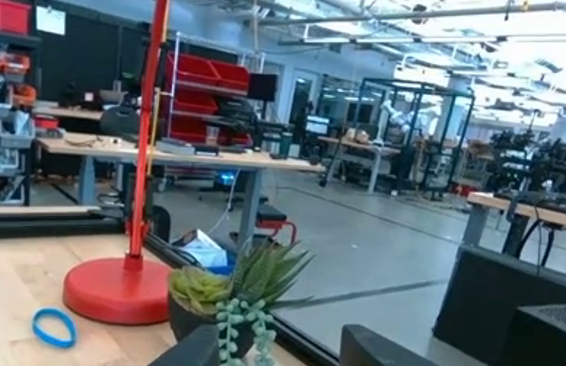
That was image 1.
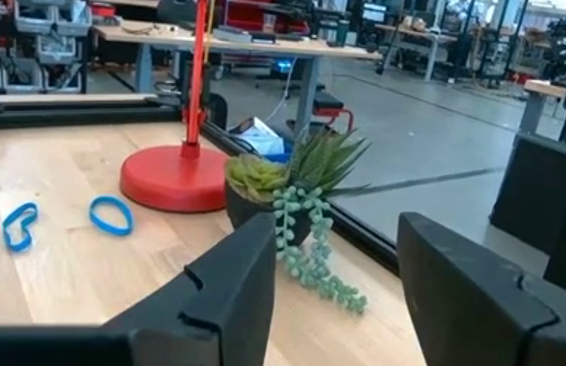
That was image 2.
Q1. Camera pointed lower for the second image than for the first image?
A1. Yes.

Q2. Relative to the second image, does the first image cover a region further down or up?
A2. Up.

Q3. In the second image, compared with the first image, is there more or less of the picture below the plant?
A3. More.

